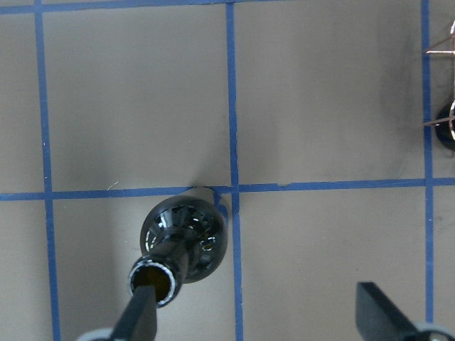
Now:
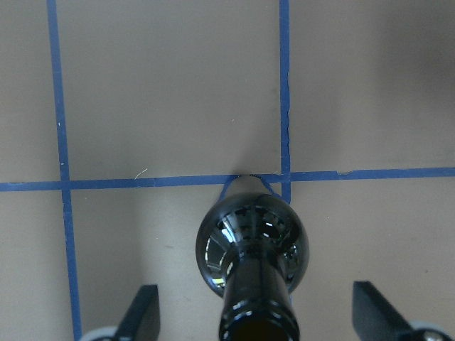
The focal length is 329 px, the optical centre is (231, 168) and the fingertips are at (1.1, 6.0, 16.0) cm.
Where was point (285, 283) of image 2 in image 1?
[190, 261]
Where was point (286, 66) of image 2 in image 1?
[234, 98]
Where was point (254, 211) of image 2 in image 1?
[186, 209]
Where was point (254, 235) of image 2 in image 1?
[181, 225]
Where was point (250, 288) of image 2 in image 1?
[161, 252]
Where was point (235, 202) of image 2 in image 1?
[174, 201]
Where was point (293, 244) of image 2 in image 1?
[213, 236]
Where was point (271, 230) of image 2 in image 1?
[196, 224]
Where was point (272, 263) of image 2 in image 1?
[187, 247]
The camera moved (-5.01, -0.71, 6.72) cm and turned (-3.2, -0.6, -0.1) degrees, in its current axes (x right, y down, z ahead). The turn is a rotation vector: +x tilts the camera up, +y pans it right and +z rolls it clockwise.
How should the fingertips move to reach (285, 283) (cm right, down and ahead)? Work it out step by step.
In image 1: (190, 261)
Lens distortion: small
Corrected for the turn = (190, 261) rotated by (3.2, 0.6, 0.1) degrees = (194, 241)
Disparity in x = 194 - 285 = -91 px
Pixels from centre = 194 - 231 = -37 px
Depth = (focal length · move right - pixels from centre · move ahead) / disparity = (329 · (-5.01) - (-37) · 6.72) / (-91) = (-1648.29 - (-248.64)) / (-91) = -1399.65 / (-91) = 15.4 cm
Right of the camera = (x - centre x) · depth / focal length = (285 - 231) · 15.4 / 329 = 2.5 cm
Down from the camera = (y - centre y) · depth / focal length = (283 - 168) · 15.4 / 329 = 5.4 cm
Offset = (right, down, depth) - fingertips = (2.5, 5.4, 15.4) - (1.1, 6.0, 16.0) = (1.4, -0.6, -0.6) cm
Would closing now pinch that exact spot? yes
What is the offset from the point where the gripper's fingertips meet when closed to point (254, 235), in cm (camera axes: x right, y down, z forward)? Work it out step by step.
In image 1: (181, 225)
Lens distortion: small
Corrected for the turn = (181, 225) rotated by (3.2, 0.6, 0.1) degrees = (185, 206)
Disparity in x = 185 - 254 = -69 px
Pixels from centre = 185 - 231 = -46 px
Depth = (focal length · move right - pixels from centre · move ahead) / disparity = (329 · (-5.01) - (-46) · 6.72) / (-69) = (-1648.29 - (-309.12)) / (-69) = -1339.17 / (-69) = 19.4 cm
Right of the camera = (x - centre x) · depth / focal length = (254 - 231) · 19.4 / 329 = 1.4 cm
Down from the camera = (y - centre y) · depth / focal length = (235 - 168) · 19.4 / 329 = 4.0 cm
Offset = (right, down, depth) - fingertips = (1.4, 4.0, 19.4) - (1.1, 6.0, 16.0) = (0.3, -2.0, 3.4) cm
Would closing now pinch that exact spot? no
